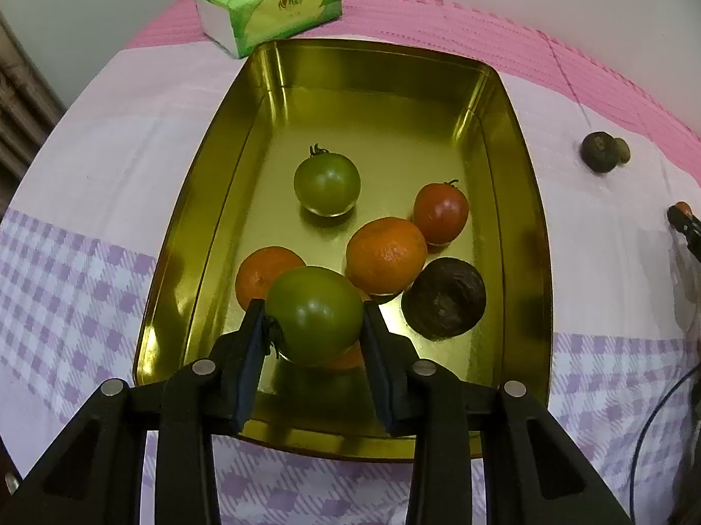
Question: From the camera's view, would pushing the dark fruit at (443, 303) on its right side make it slide toward the green tissue pack?
[A] no
[B] yes
Answer: B

Question: If things can only be pushed leftward in the camera's view, which of the green tissue pack or the dark fruit at (443, 303) should be pushed to widen the gap between them?
[A] the dark fruit
[B] the green tissue pack
Answer: B

Question: If the box drawn around the green tomato at (317, 307) is expanded until it covers the red tomato at (441, 205) too, which vertical edge of the box stays where it was, the right or left one?
[A] right
[B] left
Answer: B

Question: Seen from the camera, does reaching the red tomato at (441, 205) from its right put the hand between the green tomato at (317, 307) and the red tomato at (441, 205)?
[A] no
[B] yes
Answer: A

